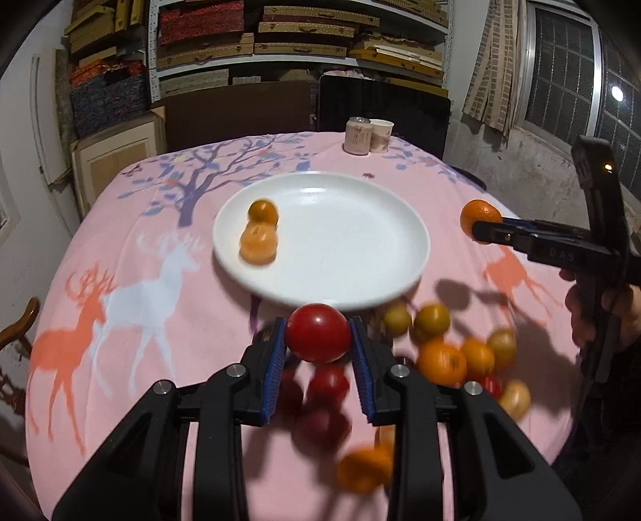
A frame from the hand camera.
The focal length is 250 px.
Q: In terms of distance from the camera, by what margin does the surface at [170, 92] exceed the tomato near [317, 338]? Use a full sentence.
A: The depth gap between the tomato near [317, 338] and the farther surface at [170, 92] is 828 mm.
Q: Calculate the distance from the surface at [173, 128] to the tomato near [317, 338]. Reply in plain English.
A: Straight-line distance, the surface at [173, 128] to the tomato near [317, 338]: 1429 mm.
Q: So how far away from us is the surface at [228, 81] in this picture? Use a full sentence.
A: By my estimate, the surface at [228, 81] is 1039 mm from the camera.
